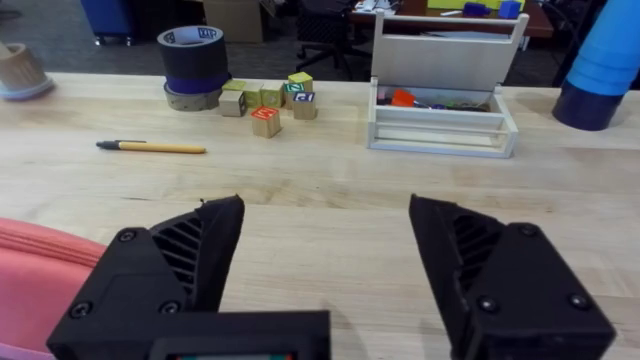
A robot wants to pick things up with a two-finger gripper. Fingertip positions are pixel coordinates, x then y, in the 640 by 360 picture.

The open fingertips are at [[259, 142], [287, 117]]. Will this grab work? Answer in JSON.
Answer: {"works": true}

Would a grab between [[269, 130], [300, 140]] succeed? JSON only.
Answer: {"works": false, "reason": "finger_hits_object"}

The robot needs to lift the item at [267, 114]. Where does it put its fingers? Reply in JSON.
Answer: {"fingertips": [[241, 127], [292, 124]]}

